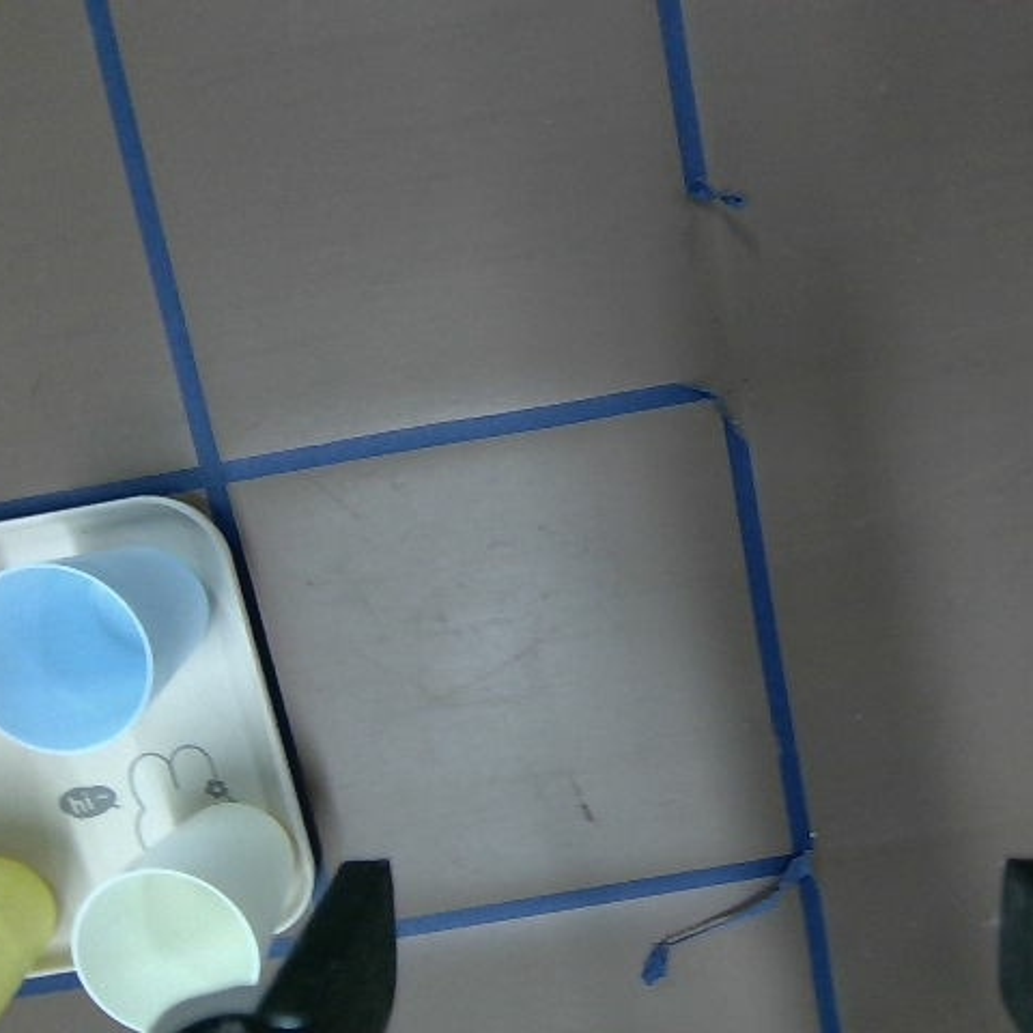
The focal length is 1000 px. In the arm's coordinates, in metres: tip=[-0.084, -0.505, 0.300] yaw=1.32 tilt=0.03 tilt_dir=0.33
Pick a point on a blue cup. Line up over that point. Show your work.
Blue cup: pixel (54, 657)
Going straight down, the gripper lands at: (649, 552)
Error right in the image ≈ -0.261 m
Error up in the image ≈ -0.035 m
Image right, in the arm's axes = (cos(yaw), sin(yaw)) = (cos(1.32), sin(1.32)) = (0.248, 0.969)
Image up, in the arm's axes = (-sin(yaw), cos(yaw)) = (-0.969, 0.248)
Move = error right · image right + error up · image up = -0.261 · (0.248, 0.969) + (-0.035) · (-0.969, 0.248) = (-0.031, -0.262) m
New position = tip + move = (-0.084, -0.505) + (-0.031, -0.262) = (-0.115, -0.767) m
Length of the move = √((-0.031)² + (-0.262)²) = 0.264 m
Lined up before the move (within 0.02 m)? 0.264 ≥ 0.02, so no
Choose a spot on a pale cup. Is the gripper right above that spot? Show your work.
Pale cup: pixel (173, 947)
Going straight down, the gripper lands at: (649, 552)
Error right in the image ≈ -0.224 m
Error up in the image ≈ -0.175 m
Image right, in the arm's axes = (cos(yaw), sin(yaw)) = (cos(1.32), sin(1.32)) = (0.248, 0.969)
Image up, in the arm's axes = (-sin(yaw), cos(yaw)) = (-0.969, 0.248)
Move = error right · image right + error up · image up = -0.224 · (0.248, 0.969) + (-0.175) · (-0.969, 0.248) = (0.114, -0.260) m
New position = tip + move = (-0.084, -0.505) + (0.114, -0.260) = (0.030, -0.765) m
Length of the move = √(0.114² + (-0.260)²) = 0.284 m
Lined up (within 0.02 m)? 0.284 ≥ 0.02, so no
